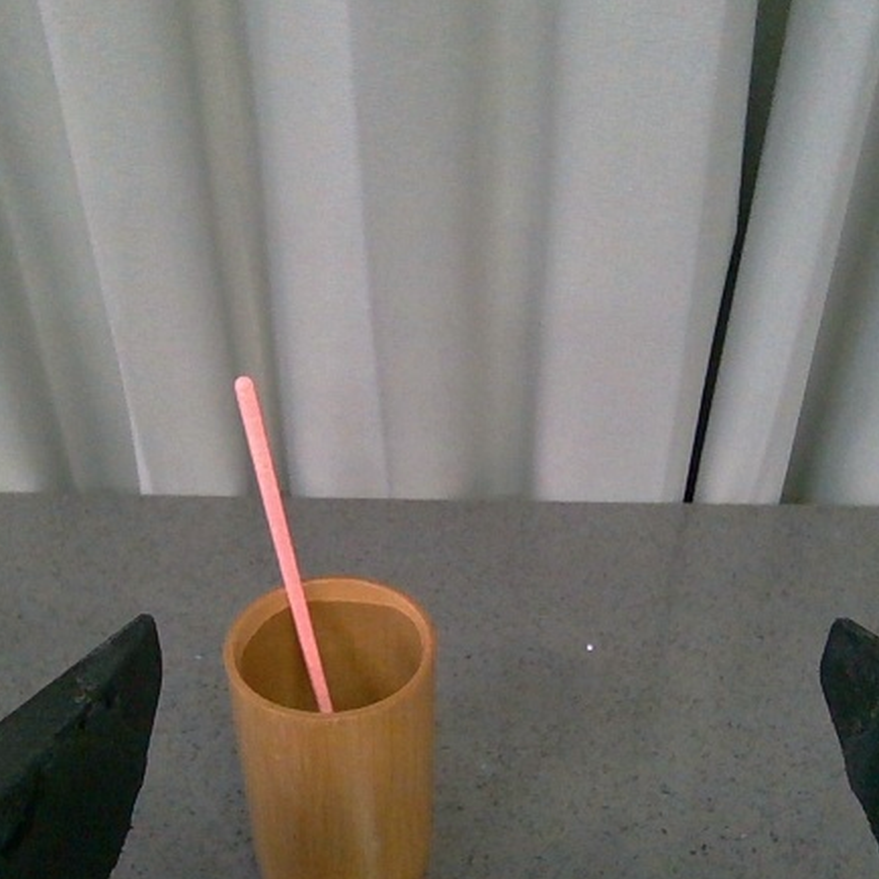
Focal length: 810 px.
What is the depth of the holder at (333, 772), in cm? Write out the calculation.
Real span ≈ 7.3 cm
Edges: (240, 753), (432, 753)
Span in pixels = 432 - 240 = 192 px
Distance = focal length · real span / span in pixels = 810 · 7.3 / 192 = 30.8 cm
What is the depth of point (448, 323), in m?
0.574
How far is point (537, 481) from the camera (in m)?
0.637
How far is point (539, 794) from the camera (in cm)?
39.8
